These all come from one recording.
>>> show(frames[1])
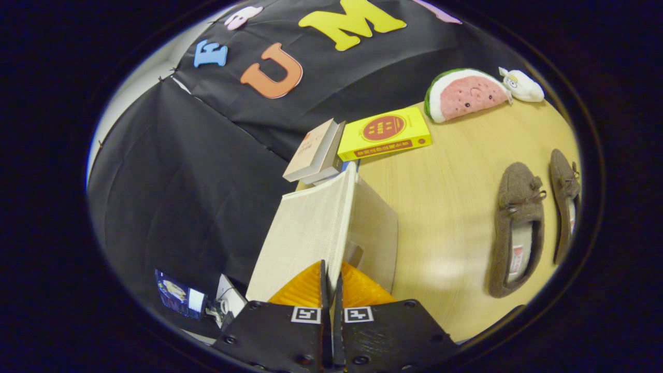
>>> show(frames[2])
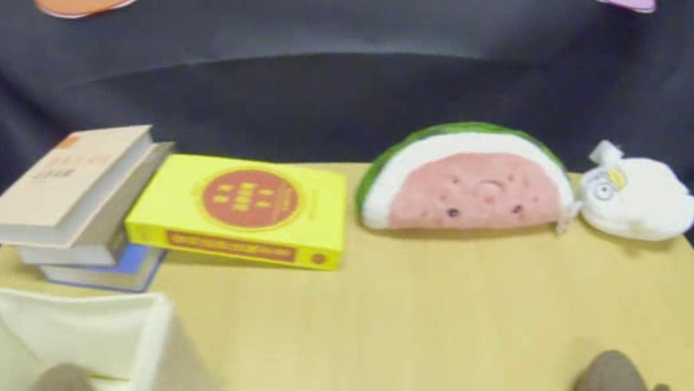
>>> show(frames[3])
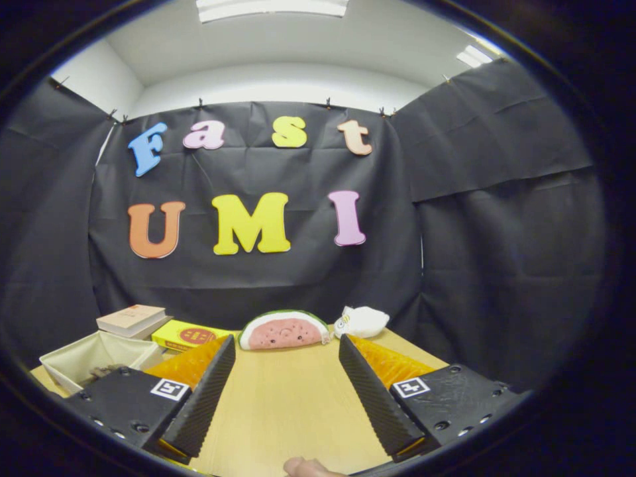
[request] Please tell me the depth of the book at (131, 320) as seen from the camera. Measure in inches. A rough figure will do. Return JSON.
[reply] {"result_in": 18}
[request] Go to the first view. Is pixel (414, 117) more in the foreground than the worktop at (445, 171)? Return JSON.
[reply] {"result": false}
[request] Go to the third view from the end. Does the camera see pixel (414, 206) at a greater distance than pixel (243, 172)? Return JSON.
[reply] {"result": false}
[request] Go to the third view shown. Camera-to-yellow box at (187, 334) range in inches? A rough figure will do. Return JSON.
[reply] {"result_in": 21}
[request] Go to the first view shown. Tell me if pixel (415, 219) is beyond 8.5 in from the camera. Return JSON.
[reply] {"result": true}
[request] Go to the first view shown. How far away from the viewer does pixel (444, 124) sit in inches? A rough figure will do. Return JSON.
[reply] {"result_in": 15}
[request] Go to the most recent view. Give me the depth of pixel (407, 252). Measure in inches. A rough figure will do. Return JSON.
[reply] {"result_in": 42}
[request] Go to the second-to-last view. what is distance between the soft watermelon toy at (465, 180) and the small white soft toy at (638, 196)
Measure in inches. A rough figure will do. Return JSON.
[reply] {"result_in": 11}
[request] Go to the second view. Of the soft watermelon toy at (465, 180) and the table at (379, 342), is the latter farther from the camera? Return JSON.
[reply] {"result": false}
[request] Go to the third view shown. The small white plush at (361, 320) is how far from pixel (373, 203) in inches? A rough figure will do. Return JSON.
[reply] {"result_in": 27}
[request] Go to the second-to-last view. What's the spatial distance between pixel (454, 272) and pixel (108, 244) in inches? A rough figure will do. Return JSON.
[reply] {"result_in": 17}
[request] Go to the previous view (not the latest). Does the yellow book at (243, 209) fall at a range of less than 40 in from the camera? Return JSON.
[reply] {"result": true}
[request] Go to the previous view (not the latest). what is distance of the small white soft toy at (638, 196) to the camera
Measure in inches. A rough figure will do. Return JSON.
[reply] {"result_in": 21}
